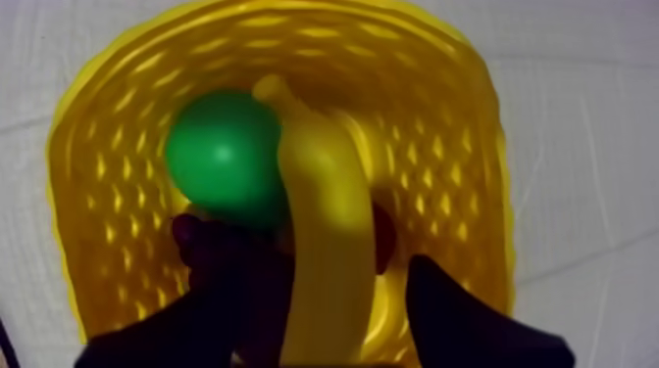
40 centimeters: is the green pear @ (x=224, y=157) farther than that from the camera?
No
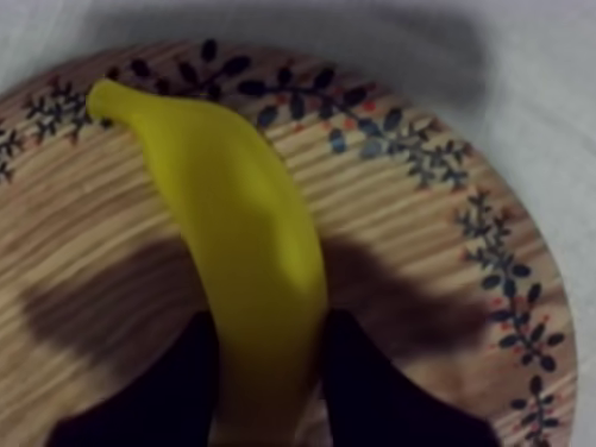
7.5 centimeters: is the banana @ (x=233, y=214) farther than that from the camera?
Yes
